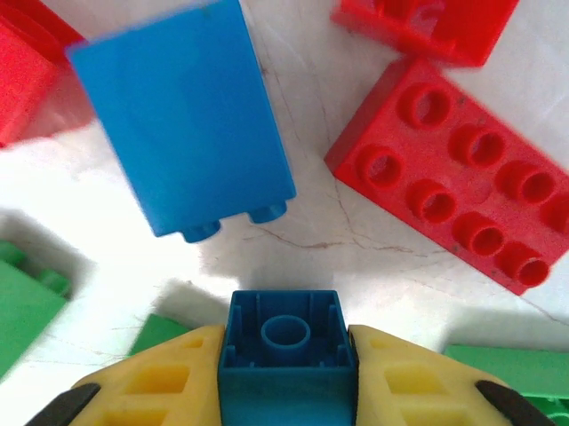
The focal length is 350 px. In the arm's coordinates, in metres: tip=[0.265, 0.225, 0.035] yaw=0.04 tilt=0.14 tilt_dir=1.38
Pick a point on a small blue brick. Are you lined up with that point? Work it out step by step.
Small blue brick: pixel (284, 351)
Spot straight below the gripper: (285, 345)
Error right in the image ~ -0.001 m
Error up in the image ~ 0.004 m
Image right, in the arm's axes = (cos(yaw), sin(yaw)) = (cos(0.04), sin(0.04)) = (0.999, 0.040)
Image up, in the arm's axes = (-sin(yaw), cos(yaw)) = (-0.040, 0.999)
Move = error right * image right + error up * image up = -0.001 * (0.999, 0.040) + 0.004 * (-0.040, 0.999) = (-0.001, 0.004) m
Target = tip + move = (0.265, 0.225) + (-0.001, 0.004) = (0.264, 0.229) m
Length of the move = sqrt((-0.001)**2 + 0.004**2) = 0.004 m
Lined up (within 0.02 m)? 0.004 < 0.02, so yes
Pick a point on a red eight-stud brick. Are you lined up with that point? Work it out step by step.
Red eight-stud brick: pixel (463, 204)
Spot straight below the gripper: (285, 345)
Error right in the image ~ 0.044 m
Error up in the image ~ 0.037 m
Image right, in the arm's axes = (cos(yaw), sin(yaw)) = (cos(0.04), sin(0.04)) = (0.999, 0.040)
Image up, in the arm's axes = (-sin(yaw), cos(yaw)) = (-0.040, 0.999)
Move = error right * image right + error up * image up = 0.044 * (0.999, 0.040) + 0.037 * (-0.040, 0.999) = (0.042, 0.039) m
Target = tip + move = (0.265, 0.225) + (0.042, 0.039) = (0.307, 0.264) m
Length of the move = sqrt(0.042**2 + 0.039**2) = 0.057 m
Lined up (within 0.02 m)? 0.057 >= 0.02, so no
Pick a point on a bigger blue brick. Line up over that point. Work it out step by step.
Bigger blue brick: pixel (182, 120)
Spot straight below the gripper: (285, 345)
Error right in the image ~ -0.020 m
Error up in the image ~ 0.059 m
Image right, in the arm's axes = (cos(yaw), sin(yaw)) = (cos(0.04), sin(0.04)) = (0.999, 0.040)
Image up, in the arm's axes = (-sin(yaw), cos(yaw)) = (-0.040, 0.999)
Move = error right * image right + error up * image up = -0.020 * (0.999, 0.040) + 0.059 * (-0.040, 0.999) = (-0.022, 0.058) m
Target = tip + move = (0.265, 0.225) + (-0.022, 0.058) = (0.243, 0.283) m
Length of the move = sqrt((-0.022)**2 + 0.058**2) = 0.062 m
Lined up before moving (within 0.02 m)? 0.062 >= 0.02, so no
